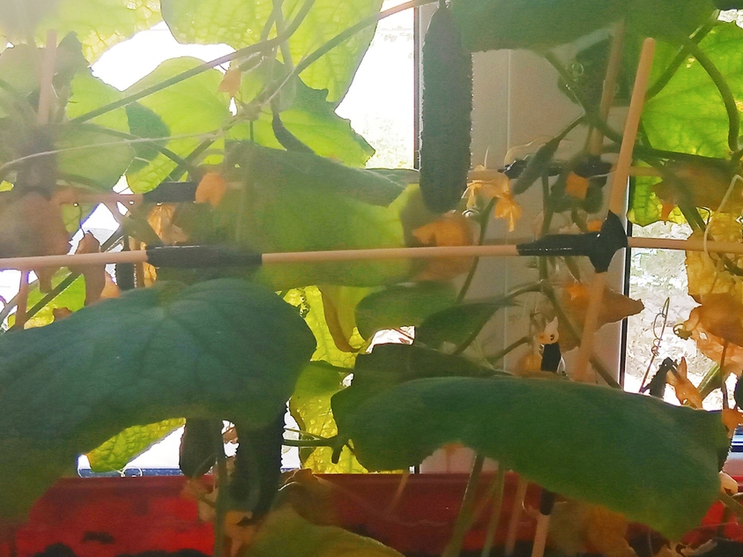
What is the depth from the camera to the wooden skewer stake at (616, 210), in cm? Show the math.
Edges: (647, 37), (581, 382)
True span across the view ≈ 18.1 cm
Span in the image = √((647 − 581)² + (382 − 37)²) = 351 px
Focal length ≈ 1100 px
Distance = focal length × true span / span in the image = 1100 × 18.1 / 351 = 56.7 cm
